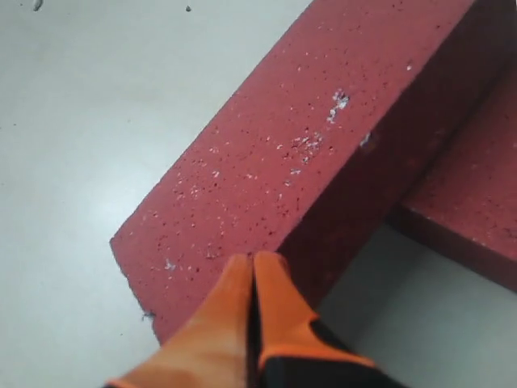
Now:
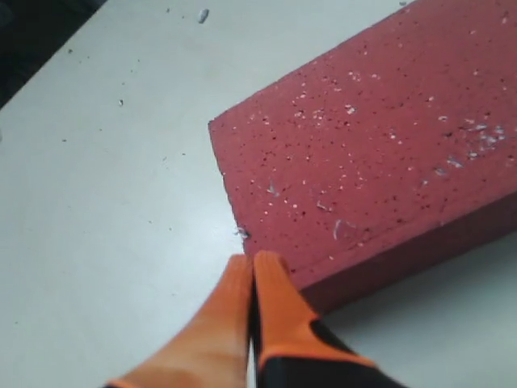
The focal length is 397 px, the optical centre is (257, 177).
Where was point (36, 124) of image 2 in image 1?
out of view
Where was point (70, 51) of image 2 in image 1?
out of view
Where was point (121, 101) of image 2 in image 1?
out of view
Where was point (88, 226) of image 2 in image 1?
out of view
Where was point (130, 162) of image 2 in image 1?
out of view
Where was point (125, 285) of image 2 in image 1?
out of view
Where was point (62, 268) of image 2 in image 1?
out of view
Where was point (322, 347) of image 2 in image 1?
on the gripper
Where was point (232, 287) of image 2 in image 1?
on the gripper
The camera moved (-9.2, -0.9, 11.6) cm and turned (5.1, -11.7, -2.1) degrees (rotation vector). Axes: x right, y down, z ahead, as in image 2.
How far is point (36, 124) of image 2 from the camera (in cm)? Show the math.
Match in image 1: out of view, so can't triangulate
Depth: about 43.3 cm
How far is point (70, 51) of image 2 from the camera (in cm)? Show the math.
Match in image 1: out of view, so can't triangulate
Depth: about 49.2 cm
